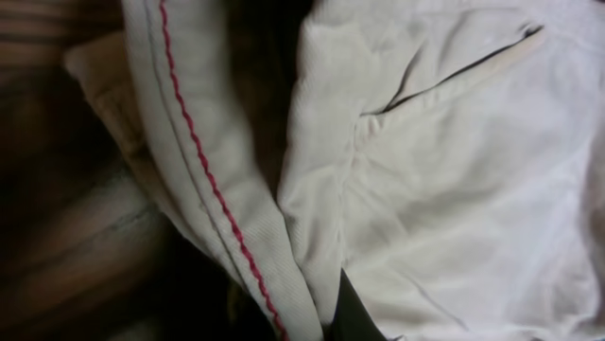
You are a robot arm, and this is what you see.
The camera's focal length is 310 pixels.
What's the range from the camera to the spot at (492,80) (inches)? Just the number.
7.7
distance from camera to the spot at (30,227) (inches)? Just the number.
3.2
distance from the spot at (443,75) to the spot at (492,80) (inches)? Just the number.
1.9
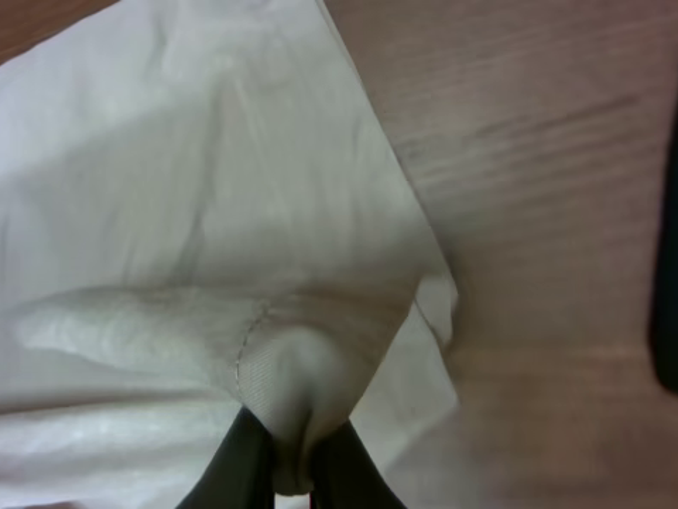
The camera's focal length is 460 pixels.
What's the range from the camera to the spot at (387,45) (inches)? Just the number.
10.1
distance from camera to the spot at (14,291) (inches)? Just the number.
11.9
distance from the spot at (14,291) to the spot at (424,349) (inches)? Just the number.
11.1
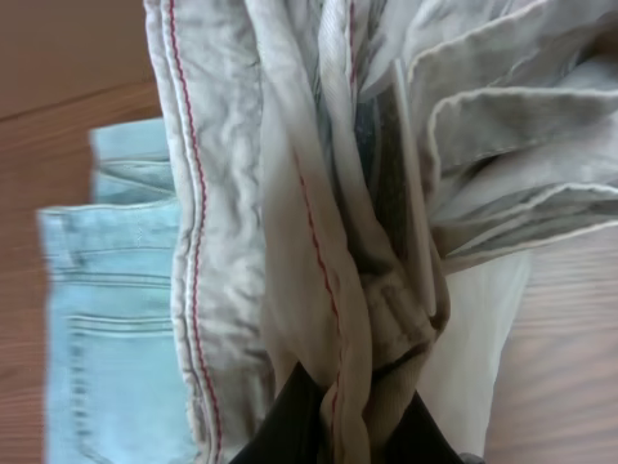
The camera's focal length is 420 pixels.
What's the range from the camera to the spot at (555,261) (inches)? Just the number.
10.5
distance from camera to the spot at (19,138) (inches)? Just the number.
17.8
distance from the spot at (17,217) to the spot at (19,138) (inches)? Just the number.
3.2
